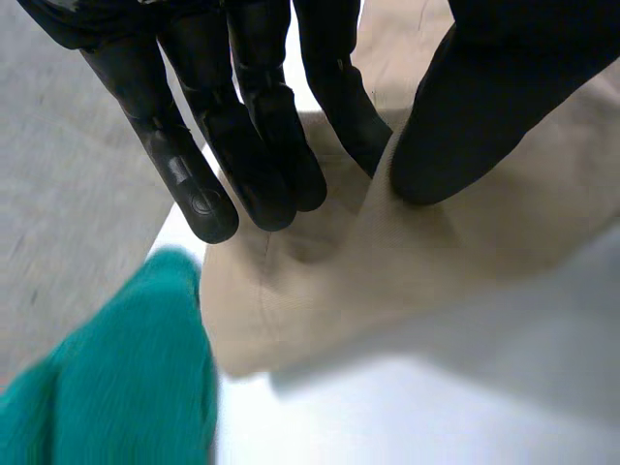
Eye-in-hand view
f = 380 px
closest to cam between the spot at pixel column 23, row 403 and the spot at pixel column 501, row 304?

spot at pixel column 501, row 304

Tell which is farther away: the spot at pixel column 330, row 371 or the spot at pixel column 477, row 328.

spot at pixel column 330, row 371

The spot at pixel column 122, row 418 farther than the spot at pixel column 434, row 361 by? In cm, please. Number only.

5.0

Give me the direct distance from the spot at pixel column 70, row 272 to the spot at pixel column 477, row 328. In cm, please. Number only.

53.1

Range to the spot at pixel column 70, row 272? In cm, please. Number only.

50.4

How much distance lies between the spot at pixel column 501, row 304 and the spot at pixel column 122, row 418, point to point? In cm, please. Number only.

18.5

